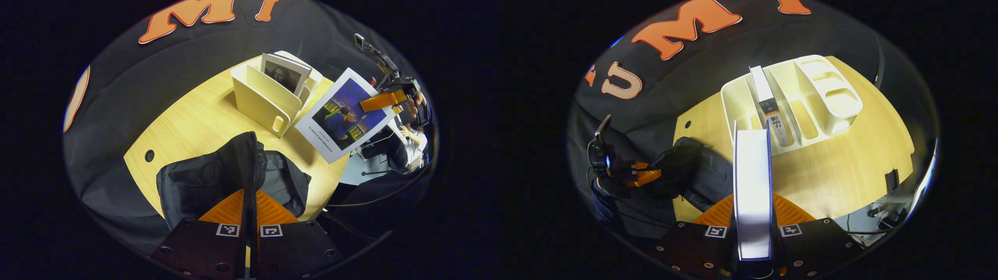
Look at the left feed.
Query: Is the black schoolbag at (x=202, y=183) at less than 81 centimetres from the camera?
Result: Yes.
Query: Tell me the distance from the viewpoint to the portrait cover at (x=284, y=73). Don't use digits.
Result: Thirty-six centimetres.
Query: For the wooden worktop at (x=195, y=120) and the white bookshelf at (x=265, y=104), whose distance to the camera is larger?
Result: The wooden worktop.
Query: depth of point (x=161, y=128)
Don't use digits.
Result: Forty-eight centimetres.
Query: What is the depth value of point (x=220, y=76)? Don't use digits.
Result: Sixty centimetres.
